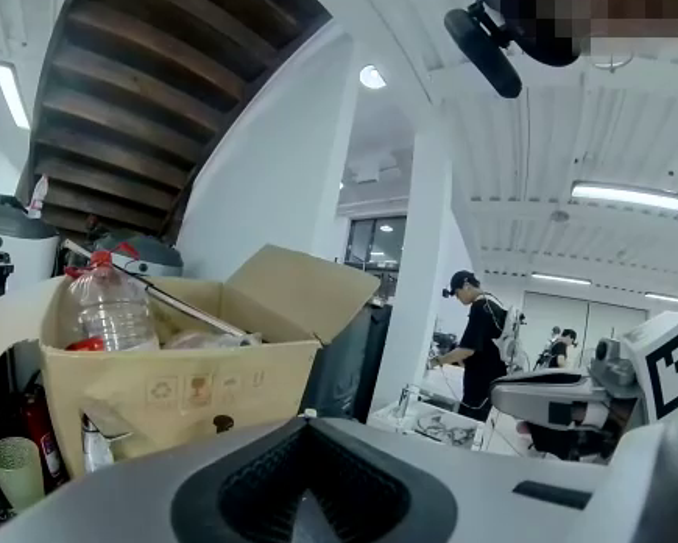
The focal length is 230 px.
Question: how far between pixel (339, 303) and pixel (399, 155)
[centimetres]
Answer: 577.7 centimetres

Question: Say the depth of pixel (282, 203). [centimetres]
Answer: 103.4 centimetres

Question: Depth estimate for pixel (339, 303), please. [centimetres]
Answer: 64.4 centimetres

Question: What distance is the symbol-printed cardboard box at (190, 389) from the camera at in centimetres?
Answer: 31.3 centimetres

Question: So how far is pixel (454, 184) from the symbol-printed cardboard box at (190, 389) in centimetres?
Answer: 289.7 centimetres

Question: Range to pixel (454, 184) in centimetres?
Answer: 248.5 centimetres

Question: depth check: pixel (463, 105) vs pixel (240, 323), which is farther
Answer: pixel (463, 105)

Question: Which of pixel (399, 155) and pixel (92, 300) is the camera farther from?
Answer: pixel (399, 155)

